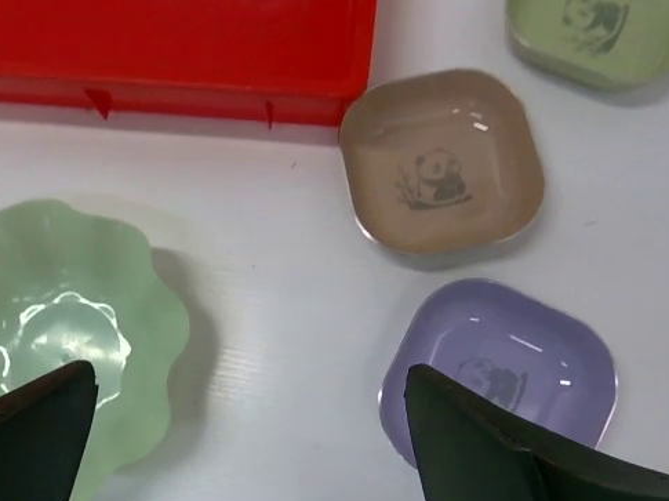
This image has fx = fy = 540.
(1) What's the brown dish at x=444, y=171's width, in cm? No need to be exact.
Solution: 14 centimeters
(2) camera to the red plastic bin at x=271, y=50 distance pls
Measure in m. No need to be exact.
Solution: 0.47 meters
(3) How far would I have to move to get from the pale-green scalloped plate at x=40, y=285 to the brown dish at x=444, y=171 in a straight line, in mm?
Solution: 344 millimeters
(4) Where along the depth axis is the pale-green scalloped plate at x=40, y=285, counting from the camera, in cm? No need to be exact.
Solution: 45 centimeters
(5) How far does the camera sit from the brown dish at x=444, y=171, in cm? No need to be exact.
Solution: 44 centimeters
